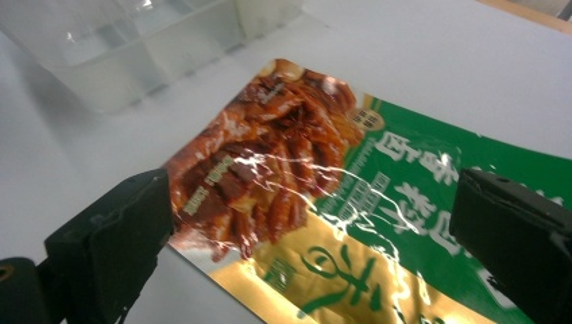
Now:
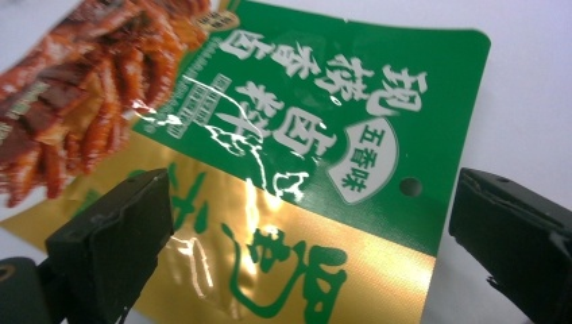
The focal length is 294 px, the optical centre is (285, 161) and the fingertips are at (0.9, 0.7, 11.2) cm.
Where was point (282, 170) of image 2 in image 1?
[439, 266]
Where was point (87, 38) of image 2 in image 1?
[260, 120]
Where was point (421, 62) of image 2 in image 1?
[552, 186]
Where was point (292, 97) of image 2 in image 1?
[441, 202]
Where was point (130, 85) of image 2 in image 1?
[304, 170]
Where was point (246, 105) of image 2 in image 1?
[404, 204]
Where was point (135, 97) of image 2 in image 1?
[309, 182]
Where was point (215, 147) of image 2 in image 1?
[380, 237]
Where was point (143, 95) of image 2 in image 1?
[316, 181]
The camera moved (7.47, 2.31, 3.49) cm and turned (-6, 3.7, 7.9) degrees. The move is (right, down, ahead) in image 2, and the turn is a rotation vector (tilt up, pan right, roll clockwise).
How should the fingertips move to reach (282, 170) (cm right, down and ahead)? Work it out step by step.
Same point in image 1: (439, 266)
Lens distortion: small
With the camera's turn undone = (439, 266) rotated by (6, -3.7, -7.9) degrees = (422, 210)
Disparity in x = 422 - 282 = 140 px
Pixels from centre = 422 - 285 = 137 px
Depth = (focal length * move right - pixels from centre * move ahead) / disparity = (294 * 7.47 - 137 * 3.49) / 140 = (2196.18 - 478.13) / 140 = 1718.05 / 140 = 12.3 cm
Right of the camera = (x - centre x) * depth / focal length = (282 - 285) * 12.3 / 294 = -0.1 cm
Down from the camera = (y - centre y) * depth / focal length = (170 - 161) * 12.3 / 294 = 0.4 cm
From the fingertips = (right, down, depth) - fingertips = (-0.1, 0.4, 12.3) - (0.9, 0.7, 11.2) = (-1.0, -0.3, 1.1) cm
If I closed now, would that point be between the fingertips? maybe
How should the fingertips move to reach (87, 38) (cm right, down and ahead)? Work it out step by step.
Same point in image 1: (260, 120)
Lens distortion: small
With the camera's turn undone = (260, 120) rotated by (6, -3.7, -7.9) degrees = (232, 93)
Disparity in x = 232 - 87 = 145 px
Pixels from centre = 232 - 285 = -53 px
Depth = (focal length * move right - pixels from centre * move ahead) / disparity = (294 * 7.47 - (-53) * 3.49) / 145 = (2196.18 - (-184.97)) / 145 = 2381.15 / 145 = 16.4 cm
Right of the camera ~ -11.2 cm
Down from the camera ~ -6.9 cm
From the fingertips = (right, down, depth) - fingertips = (-11.2, -6.9, 16.4) - (0.9, 0.7, 11.2) = (-12.1, -7.6, 5.2) cm
If I closed now, would that point be between the fingertips? no
